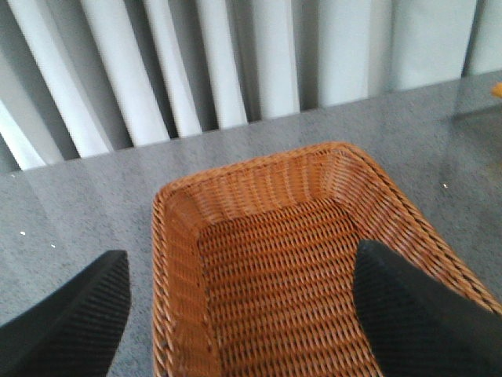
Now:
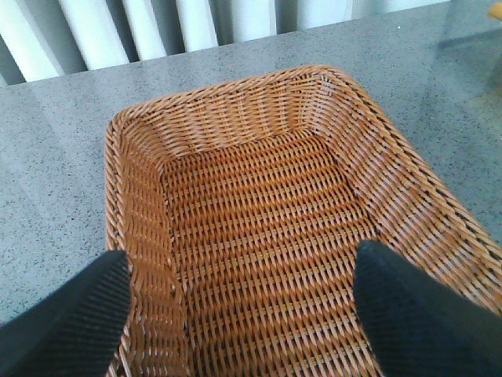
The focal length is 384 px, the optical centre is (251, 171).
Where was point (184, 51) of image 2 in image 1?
[218, 128]
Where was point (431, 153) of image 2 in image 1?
[445, 219]
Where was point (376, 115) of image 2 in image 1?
[389, 187]
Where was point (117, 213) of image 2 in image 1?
[162, 274]
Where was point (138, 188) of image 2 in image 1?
[179, 252]
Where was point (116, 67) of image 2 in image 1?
[159, 144]
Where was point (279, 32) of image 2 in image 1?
[302, 109]
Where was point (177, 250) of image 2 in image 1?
[212, 309]
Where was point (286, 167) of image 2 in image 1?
[310, 232]
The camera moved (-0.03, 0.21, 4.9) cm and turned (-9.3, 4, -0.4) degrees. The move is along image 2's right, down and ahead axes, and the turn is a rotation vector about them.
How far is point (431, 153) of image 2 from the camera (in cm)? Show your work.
Match in image 1: (445, 219)
Lens distortion: small
Corrected for the turn = (445, 219) rotated by (9.3, -4, 0.4) degrees = (411, 157)
Parallax in x = 411 - 431 = -20 px
Pixels from centre = 411 - 251 = 160 px
Depth = (focal length * move right - pixels from centre * move ahead) / parallax = (384 * (-0.03) - 160 * 4.9) / (-20) = (-11.52 - 784) / (-20) = -795.52 / (-20) = 39.8 cm
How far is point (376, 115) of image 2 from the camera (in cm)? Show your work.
Match in image 1: (389, 187)
Lens distortion: small
Corrected for the turn = (389, 187) rotated by (9.3, -4, 0.4) degrees = (360, 126)
Parallax in x = 360 - 376 = -16 px
Pixels from centre = 360 - 251 = 109 px
Depth = (focal length * move right - pixels from centre * move ahead) / parallax = (384 * (-0.03) - 109 * 4.9) / (-16) = (-11.52 - 534.1) / (-16) = -545.62 / (-16) = 34.1 cm
